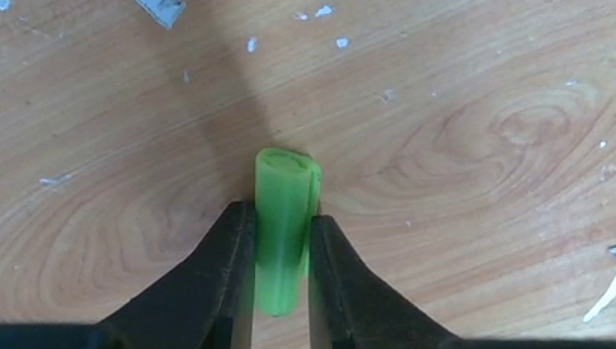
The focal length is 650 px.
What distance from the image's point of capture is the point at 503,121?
145mm

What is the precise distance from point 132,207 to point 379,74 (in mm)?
62

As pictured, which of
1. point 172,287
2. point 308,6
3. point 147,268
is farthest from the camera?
point 147,268

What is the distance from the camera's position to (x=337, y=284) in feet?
0.319

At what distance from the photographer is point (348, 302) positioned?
91mm

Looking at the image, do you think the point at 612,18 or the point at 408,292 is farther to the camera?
the point at 408,292

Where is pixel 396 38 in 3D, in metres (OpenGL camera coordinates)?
(0.018, 0.027, -0.131)

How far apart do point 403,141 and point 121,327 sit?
8.2 centimetres

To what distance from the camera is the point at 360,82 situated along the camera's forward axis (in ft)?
0.444

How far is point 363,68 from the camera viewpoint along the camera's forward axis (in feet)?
0.438

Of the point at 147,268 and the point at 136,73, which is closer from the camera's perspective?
the point at 136,73

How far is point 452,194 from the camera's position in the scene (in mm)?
154

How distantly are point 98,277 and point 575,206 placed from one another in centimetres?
11.6

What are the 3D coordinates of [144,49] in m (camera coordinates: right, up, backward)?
(-0.032, 0.025, -0.126)

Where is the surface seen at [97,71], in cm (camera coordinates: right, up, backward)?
(-4.2, 2.0, -12.7)

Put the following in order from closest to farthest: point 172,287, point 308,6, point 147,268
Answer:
point 172,287, point 308,6, point 147,268

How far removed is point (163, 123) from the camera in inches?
5.32

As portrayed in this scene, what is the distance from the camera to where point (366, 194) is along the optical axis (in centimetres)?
15.1

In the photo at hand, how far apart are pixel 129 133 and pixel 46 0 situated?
0.032 metres

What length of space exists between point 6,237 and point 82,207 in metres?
0.020

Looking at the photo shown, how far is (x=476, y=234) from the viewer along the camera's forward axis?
16.2cm

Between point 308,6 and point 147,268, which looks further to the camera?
point 147,268

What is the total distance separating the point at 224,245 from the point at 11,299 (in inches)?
2.91
